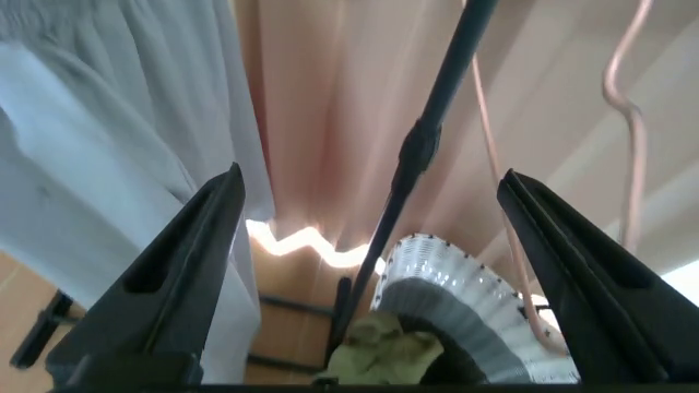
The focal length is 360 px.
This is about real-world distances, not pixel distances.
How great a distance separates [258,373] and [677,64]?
3.349 ft

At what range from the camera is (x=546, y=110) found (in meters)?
0.627

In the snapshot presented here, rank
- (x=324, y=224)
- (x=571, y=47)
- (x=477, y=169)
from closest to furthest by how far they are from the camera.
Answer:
(x=571, y=47), (x=477, y=169), (x=324, y=224)

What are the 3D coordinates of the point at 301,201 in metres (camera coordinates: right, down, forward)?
(-0.130, 0.011, 0.960)

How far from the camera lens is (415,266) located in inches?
29.48

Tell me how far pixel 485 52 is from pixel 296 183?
524mm

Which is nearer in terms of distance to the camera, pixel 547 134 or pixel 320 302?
pixel 547 134

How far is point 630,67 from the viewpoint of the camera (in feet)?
1.806

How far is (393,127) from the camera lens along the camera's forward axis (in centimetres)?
69.0

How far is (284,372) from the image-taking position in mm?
877

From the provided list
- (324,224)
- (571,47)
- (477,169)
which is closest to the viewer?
(571,47)

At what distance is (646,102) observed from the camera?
597 millimetres

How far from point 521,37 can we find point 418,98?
0.179 meters

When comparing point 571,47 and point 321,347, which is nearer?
point 571,47

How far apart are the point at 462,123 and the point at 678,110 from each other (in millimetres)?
351

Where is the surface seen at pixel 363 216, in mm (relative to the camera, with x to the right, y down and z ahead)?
(35, 51, 945)

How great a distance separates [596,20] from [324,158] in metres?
0.532

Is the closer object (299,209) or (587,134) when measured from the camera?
(587,134)

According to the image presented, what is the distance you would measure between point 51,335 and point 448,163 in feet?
3.311

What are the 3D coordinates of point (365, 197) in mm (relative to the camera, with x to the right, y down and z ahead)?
(37, -1, 876)

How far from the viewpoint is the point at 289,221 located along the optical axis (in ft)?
3.434

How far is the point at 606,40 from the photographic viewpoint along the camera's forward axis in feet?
1.703

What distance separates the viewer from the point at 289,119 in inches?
28.03
